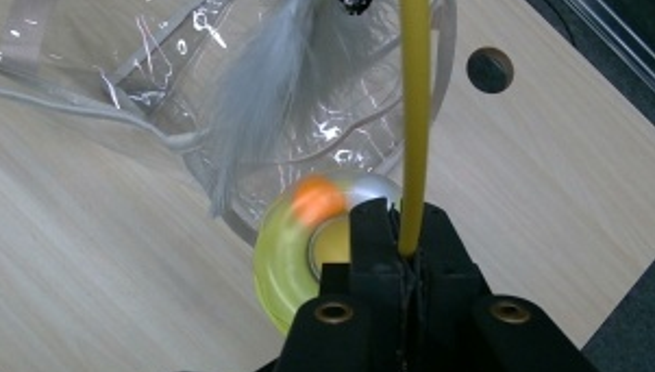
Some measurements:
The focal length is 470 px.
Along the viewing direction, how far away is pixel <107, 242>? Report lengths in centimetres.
The depth is 42.7 centimetres.
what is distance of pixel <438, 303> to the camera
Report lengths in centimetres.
I'd say 7.9 centimetres.
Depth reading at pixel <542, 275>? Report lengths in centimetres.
I'd estimate 44.2 centimetres.
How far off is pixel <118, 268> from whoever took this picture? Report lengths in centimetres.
Roughly 42.3 centimetres from the viewpoint.
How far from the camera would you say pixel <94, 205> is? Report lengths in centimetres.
Pixel <94, 205> sits about 43.1 centimetres away.
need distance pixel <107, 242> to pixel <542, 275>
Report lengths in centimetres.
approx 40.4 centimetres
